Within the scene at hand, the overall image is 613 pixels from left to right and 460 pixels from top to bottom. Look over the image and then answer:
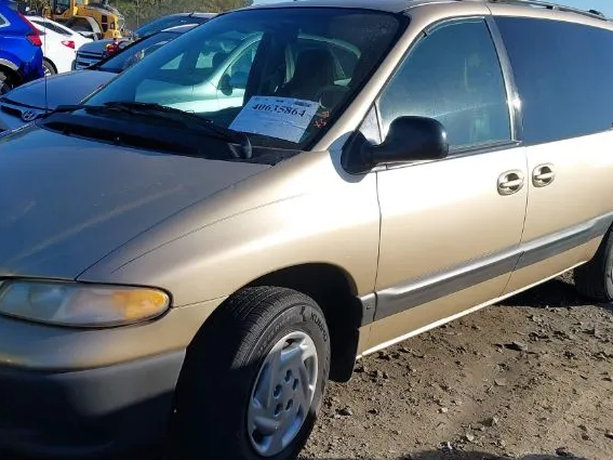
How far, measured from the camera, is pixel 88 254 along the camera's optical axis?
87.9 inches

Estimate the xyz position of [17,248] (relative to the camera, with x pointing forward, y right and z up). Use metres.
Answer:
(2.28, -0.89, -0.06)

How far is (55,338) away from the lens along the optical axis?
214cm

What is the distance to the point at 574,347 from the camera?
166 inches

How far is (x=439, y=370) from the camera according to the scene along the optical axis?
3779 millimetres

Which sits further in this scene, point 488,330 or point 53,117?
point 488,330

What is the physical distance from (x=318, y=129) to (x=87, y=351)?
1.26 metres

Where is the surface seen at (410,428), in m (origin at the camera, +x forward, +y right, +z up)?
(3.22, 0.45, -0.86)

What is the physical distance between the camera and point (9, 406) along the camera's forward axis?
2.17 metres

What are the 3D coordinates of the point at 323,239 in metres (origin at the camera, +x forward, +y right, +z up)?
(2.67, 0.06, -0.03)

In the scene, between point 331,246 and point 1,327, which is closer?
point 1,327

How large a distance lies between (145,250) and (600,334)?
3178 mm

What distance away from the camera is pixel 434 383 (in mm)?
3640

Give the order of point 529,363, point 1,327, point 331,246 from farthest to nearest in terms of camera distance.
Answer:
point 529,363 > point 331,246 > point 1,327

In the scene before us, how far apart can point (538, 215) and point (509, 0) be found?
1234mm

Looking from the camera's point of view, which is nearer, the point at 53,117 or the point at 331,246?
the point at 331,246

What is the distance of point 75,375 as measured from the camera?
6.97 ft

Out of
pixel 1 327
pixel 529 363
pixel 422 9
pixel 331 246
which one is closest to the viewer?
pixel 1 327

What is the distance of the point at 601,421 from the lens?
11.2 feet

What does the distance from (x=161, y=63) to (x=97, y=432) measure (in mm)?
2233

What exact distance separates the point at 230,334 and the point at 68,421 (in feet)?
1.83

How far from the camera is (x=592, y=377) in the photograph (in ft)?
12.7

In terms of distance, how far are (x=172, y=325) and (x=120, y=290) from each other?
200 millimetres
